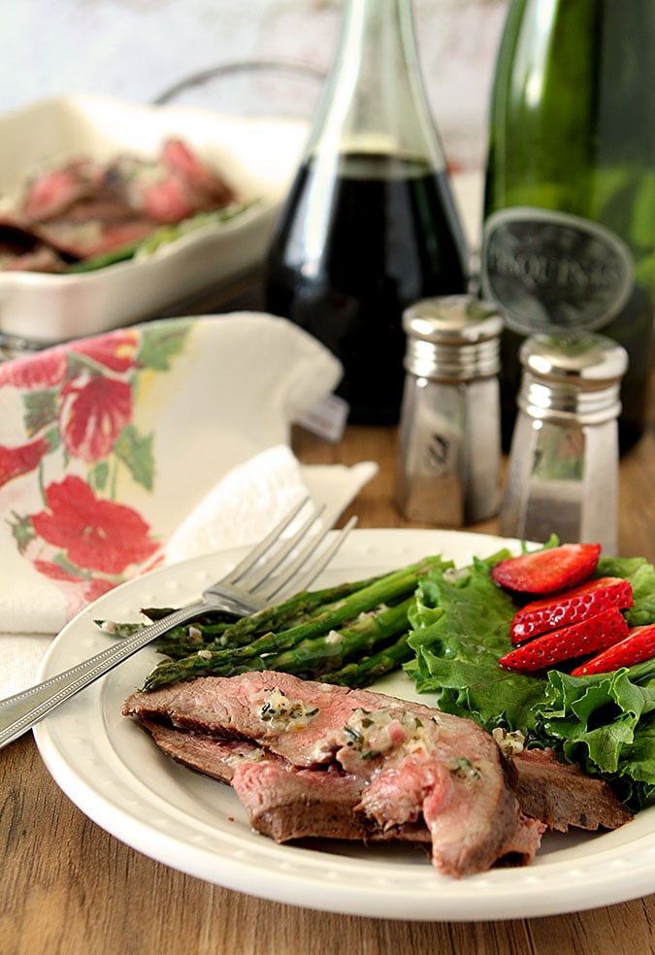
The longest side of the glass salt shaker located at [450, 413] is approximately 10.5 centimeters.
At its longest, the sliced strawberry located at [568, 642] measures roughly 4.6 centimeters.
From the image, the width of the glass salt shaker located at [450, 413] is estimated at 4.4 centimeters.
For the metal shaker cap located at [572, 377], the width is 4.1 centimeters.
Side to side, the width of the bottle label tag located at [553, 270] is about 7.3 centimeters.
The bottle label tag located at [553, 270] sits 83.7 centimeters from the camera.
The metal shaker cap located at [572, 377] appears at a camera distance of 73.5 centimeters.
